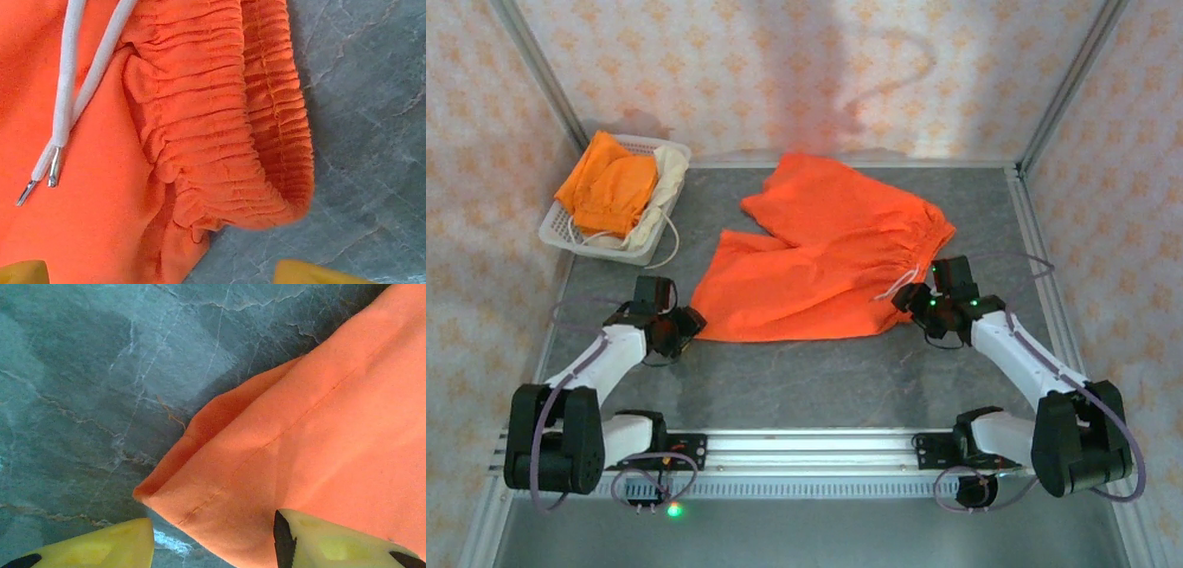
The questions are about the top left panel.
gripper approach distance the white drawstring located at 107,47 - 59mm
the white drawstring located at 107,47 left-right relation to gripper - left
